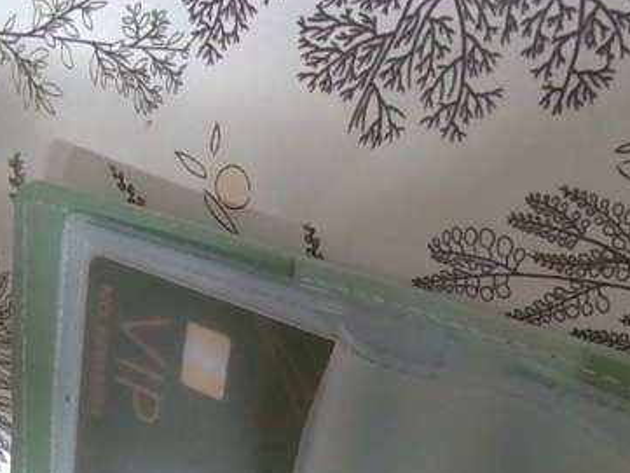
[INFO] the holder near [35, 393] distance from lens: 131 mm.
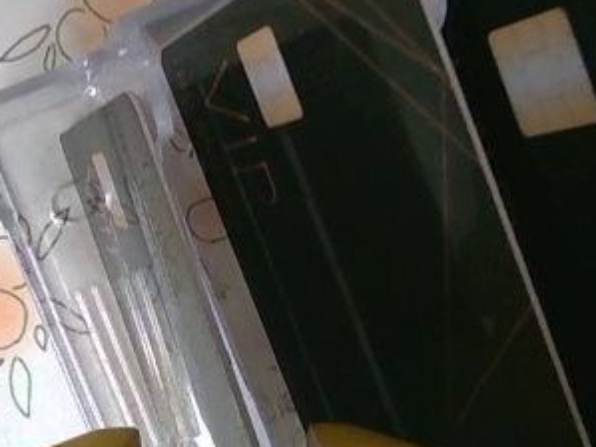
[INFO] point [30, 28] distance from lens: 129 mm.
